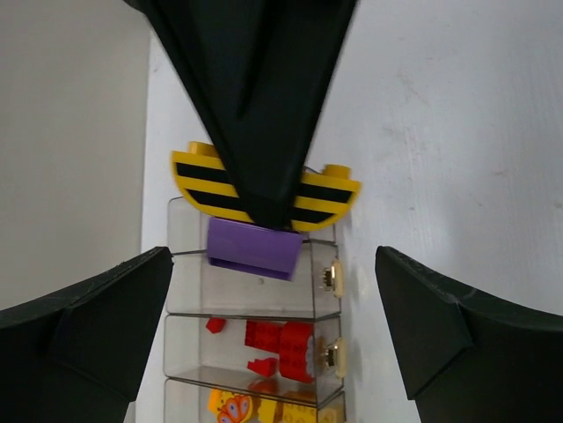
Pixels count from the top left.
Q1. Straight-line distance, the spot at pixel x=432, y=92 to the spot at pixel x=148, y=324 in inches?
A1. 14.3

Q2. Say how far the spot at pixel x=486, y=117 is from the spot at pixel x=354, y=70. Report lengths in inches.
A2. 6.5

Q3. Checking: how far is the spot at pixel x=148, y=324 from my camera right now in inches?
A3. 5.0

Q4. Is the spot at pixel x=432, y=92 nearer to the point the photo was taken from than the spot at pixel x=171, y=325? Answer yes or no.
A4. Yes

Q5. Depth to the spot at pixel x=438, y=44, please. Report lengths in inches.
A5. 14.6

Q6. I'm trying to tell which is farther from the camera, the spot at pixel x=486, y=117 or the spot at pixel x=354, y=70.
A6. spot at pixel x=354, y=70

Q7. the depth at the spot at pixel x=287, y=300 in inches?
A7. 16.9

